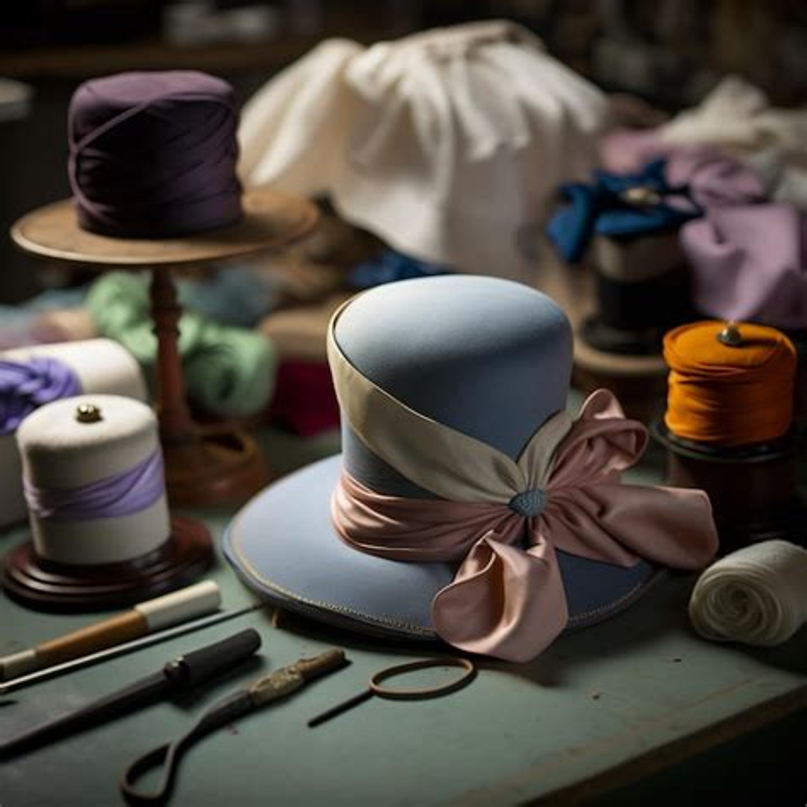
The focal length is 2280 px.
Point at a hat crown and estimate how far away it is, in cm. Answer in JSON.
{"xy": [458, 361], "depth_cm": 173.9}
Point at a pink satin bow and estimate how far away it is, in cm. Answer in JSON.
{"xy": [567, 523], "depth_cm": 181.6}
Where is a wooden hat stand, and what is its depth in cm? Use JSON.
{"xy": [181, 438], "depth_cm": 205.6}
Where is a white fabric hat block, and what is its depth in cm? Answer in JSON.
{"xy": [87, 465], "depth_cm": 182.0}
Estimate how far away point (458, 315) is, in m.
1.76
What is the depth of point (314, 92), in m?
2.32
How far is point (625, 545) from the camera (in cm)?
184.2
